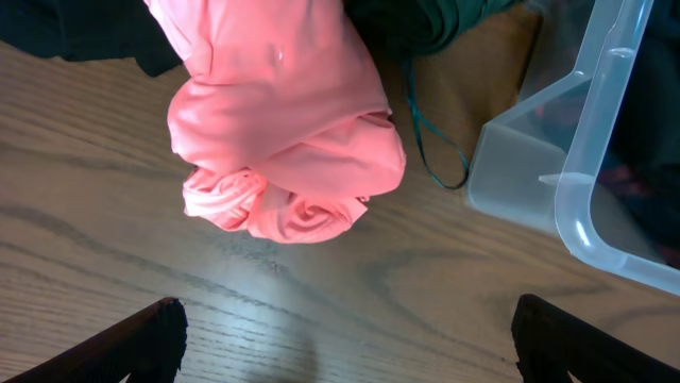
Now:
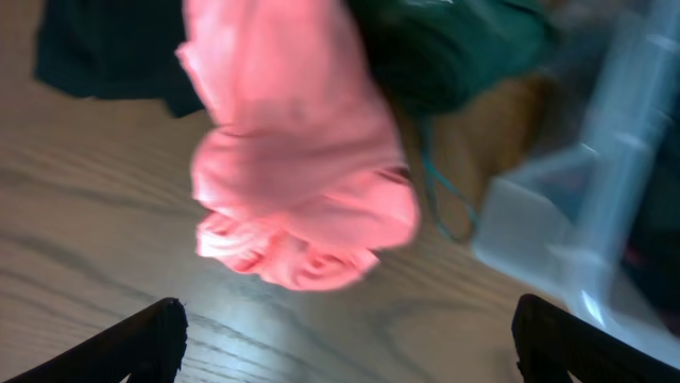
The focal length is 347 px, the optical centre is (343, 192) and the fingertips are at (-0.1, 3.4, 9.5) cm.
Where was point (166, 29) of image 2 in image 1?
out of view
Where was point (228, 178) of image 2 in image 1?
[205, 128]
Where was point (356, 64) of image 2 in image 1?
[332, 4]
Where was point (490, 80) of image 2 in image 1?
[478, 15]
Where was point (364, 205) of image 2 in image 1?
[349, 152]
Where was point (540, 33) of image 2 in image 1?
out of view
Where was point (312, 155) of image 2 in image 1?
[292, 102]
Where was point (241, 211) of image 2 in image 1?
[221, 163]
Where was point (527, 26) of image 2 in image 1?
out of view
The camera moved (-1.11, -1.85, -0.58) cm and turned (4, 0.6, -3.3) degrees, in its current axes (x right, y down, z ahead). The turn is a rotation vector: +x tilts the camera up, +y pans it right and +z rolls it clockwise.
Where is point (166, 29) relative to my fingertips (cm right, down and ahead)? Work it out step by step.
In image 1: out of view, so can't triangulate
Depth ≈ 21.5 cm
Right of the camera ≈ -11.1 cm
Down from the camera ≈ -10.2 cm
From the fingertips = (right, down, depth) - fingertips = (-11.1, -10.2, 21.5) - (-0.1, 3.4, 9.5) = (-11.0, -13.6, 12.0) cm
Would closing now pinch that exact spot? no
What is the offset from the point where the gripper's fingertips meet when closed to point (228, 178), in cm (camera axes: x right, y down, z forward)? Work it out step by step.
In image 1: (205, 128)
Lens distortion: small
Without the rotation = (205, 128) rotated by (-4, -0.6, 3.3) degrees = (206, 145)
Parallax in y = 145 - 178 = -33 px
Pixels from centre = 145 - 192 = -47 px
Depth = (focal length · move down - pixels from centre · move ahead) / parallax = (347 · (-1.85) - (-47) · (-0.58)) / (-33) = (-641.95 - 27.26) / (-33) = -669.21 / (-33) = 20.3 cm
Right of the camera = (x - centre x) · depth / focal length = (228 - 343) · 20.3 / 347 = -6.7 cm
Down from the camera = (y - centre y) · depth / focal length = (178 - 192) · 20.3 / 347 = -0.8 cm
From the fingertips = (right, down, depth) - fingertips = (-6.7, -0.8, 20.3) - (-0.1, 3.4, 9.5) = (-6.6, -4.2, 10.8) cm
Would closing now pinch that exact spot? no
